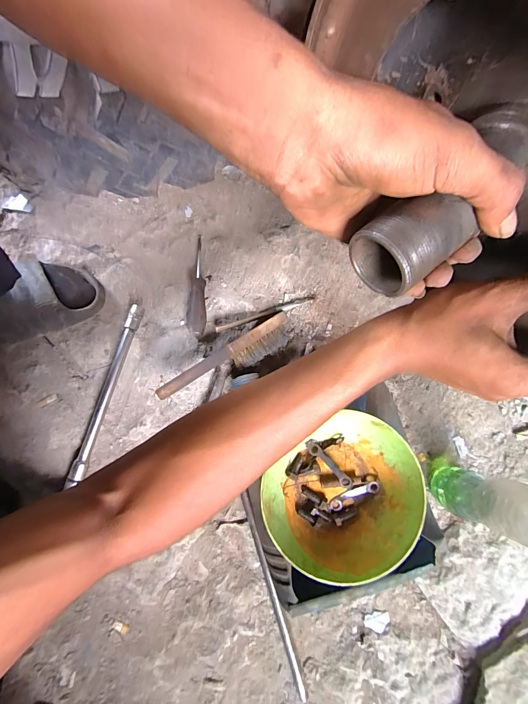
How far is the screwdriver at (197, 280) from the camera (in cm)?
56.6
